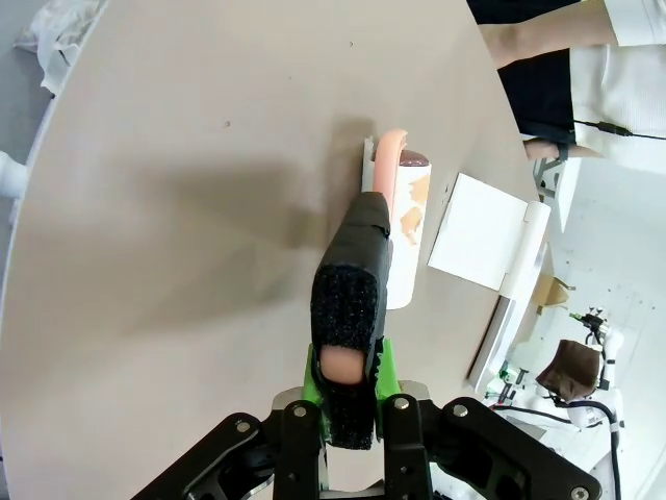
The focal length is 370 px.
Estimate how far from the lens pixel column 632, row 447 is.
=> approximately 273.2 centimeters
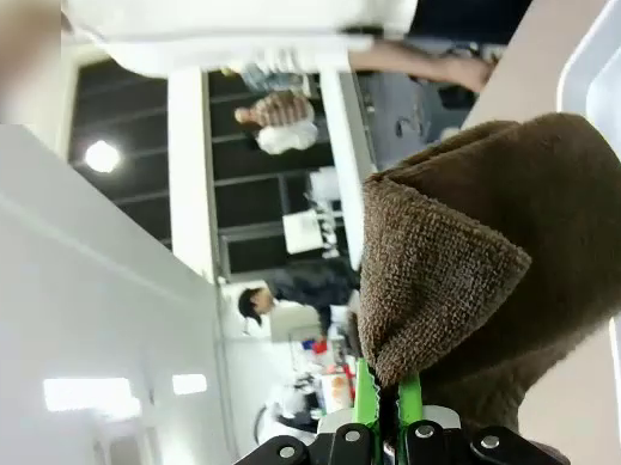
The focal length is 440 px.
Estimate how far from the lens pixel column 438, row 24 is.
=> approximately 54.9 centimeters
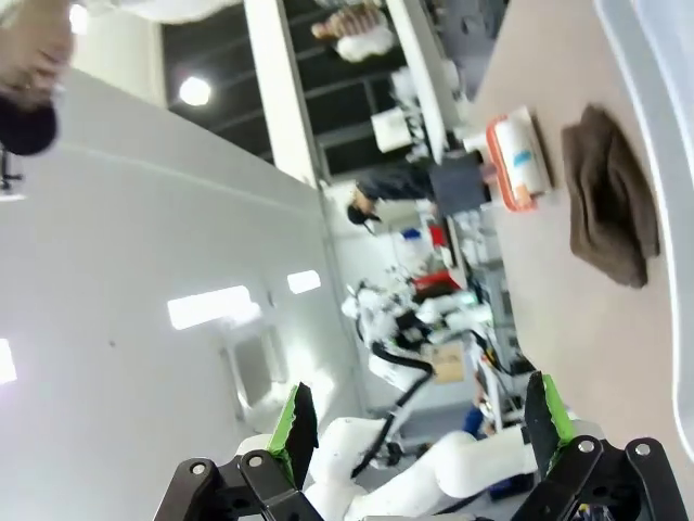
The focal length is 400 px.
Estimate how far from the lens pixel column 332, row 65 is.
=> approximately 534.4 centimeters
